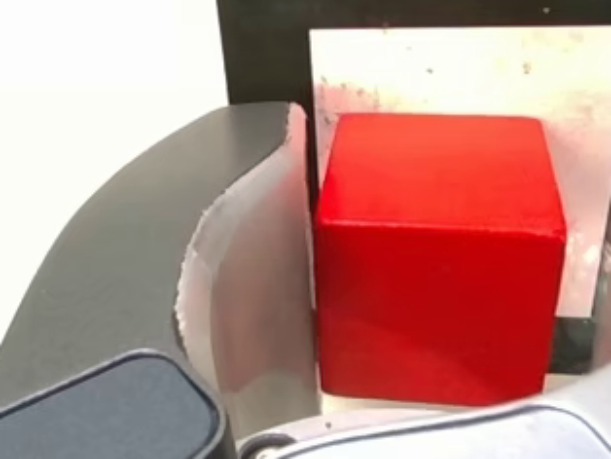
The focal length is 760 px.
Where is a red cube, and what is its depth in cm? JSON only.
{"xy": [442, 220], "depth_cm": 12.0}
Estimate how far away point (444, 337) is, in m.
0.127
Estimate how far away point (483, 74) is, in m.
0.149
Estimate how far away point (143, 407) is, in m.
0.069
